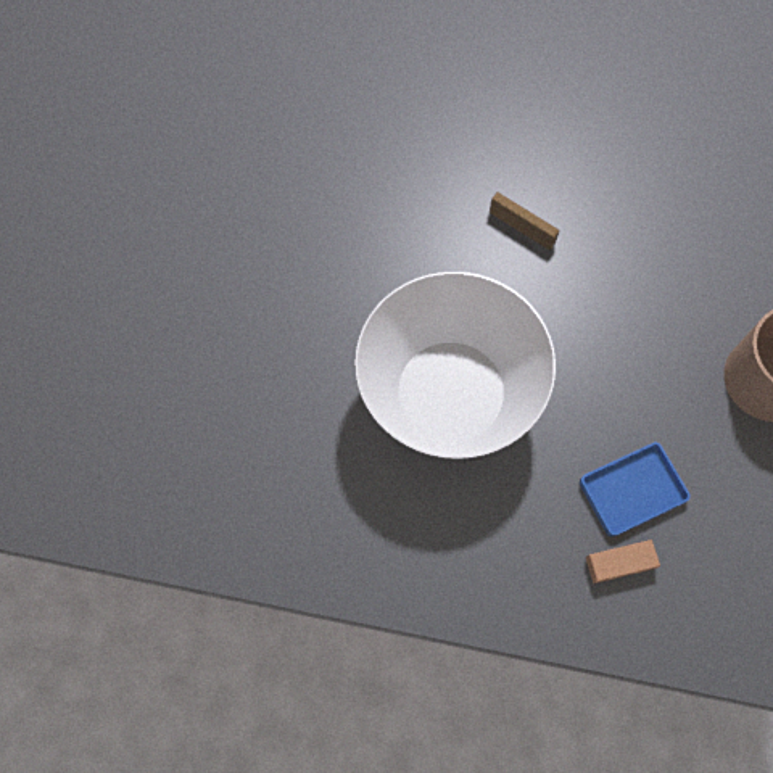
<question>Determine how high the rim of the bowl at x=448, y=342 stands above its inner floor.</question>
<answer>7 centimeters</answer>
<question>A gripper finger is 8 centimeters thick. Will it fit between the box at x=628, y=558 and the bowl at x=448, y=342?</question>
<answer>yep</answer>
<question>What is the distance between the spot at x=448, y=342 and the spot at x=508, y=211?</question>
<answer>14 centimeters</answer>
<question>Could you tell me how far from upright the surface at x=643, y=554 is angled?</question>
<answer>90 deg</answer>
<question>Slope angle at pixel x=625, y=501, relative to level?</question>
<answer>0 deg</answer>
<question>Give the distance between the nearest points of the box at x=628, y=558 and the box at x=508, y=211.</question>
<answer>27 centimeters</answer>
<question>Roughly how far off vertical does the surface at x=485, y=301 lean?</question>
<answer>23 deg</answer>
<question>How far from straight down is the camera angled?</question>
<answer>20 deg</answer>
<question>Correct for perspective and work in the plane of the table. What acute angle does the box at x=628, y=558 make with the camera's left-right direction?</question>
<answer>13 deg</answer>
